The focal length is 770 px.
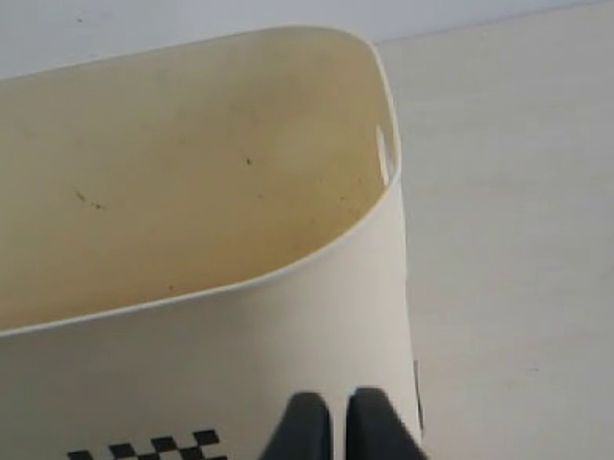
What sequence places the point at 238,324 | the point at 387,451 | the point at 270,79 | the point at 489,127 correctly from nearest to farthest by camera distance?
the point at 387,451 < the point at 238,324 < the point at 270,79 < the point at 489,127

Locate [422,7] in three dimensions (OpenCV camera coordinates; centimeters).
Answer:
(10.3, -19.9, 69.0)

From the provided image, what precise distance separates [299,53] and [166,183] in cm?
9.2

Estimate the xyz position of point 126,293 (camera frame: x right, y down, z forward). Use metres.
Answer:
(-0.094, 0.033, 0.407)

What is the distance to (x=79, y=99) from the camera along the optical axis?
0.35 m

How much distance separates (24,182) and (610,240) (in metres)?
0.30

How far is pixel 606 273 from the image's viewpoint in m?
0.39

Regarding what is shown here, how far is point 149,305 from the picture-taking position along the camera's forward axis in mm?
191

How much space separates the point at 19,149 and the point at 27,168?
0.01m

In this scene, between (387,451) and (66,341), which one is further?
(66,341)

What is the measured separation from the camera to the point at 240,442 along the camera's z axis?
0.23 meters

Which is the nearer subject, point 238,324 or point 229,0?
point 238,324

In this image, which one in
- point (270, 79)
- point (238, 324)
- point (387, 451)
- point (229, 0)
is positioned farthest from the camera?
point (229, 0)

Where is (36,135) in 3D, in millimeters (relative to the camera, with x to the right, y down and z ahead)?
(-122, -43, 358)

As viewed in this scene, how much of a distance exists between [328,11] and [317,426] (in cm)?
62.8

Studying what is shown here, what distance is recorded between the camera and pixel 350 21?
2.285 feet

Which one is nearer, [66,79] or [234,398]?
[234,398]

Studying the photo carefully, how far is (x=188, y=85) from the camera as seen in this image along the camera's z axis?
34.1 cm

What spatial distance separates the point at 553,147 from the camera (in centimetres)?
48.8

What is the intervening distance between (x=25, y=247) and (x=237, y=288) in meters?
0.24

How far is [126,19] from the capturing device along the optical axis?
690 millimetres

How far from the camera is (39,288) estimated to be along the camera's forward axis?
0.41 m

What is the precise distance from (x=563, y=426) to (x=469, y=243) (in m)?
0.14
